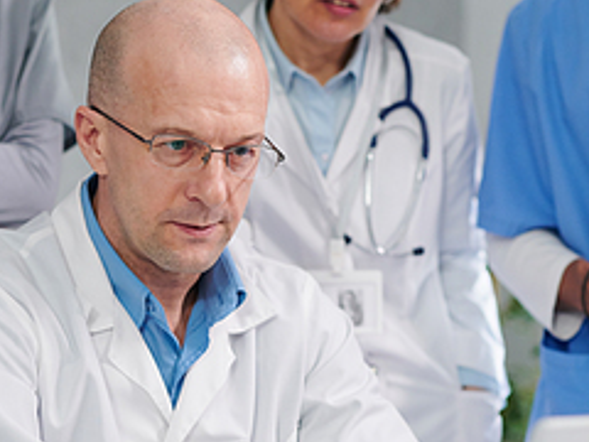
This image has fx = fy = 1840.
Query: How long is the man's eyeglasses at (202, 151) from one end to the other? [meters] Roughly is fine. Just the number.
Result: 0.16
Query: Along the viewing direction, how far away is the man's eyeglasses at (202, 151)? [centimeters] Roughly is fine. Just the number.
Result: 148
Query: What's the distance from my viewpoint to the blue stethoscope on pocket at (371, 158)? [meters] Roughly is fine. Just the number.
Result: 1.93
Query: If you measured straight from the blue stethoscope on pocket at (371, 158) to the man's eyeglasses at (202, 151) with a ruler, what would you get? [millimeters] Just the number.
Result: 496
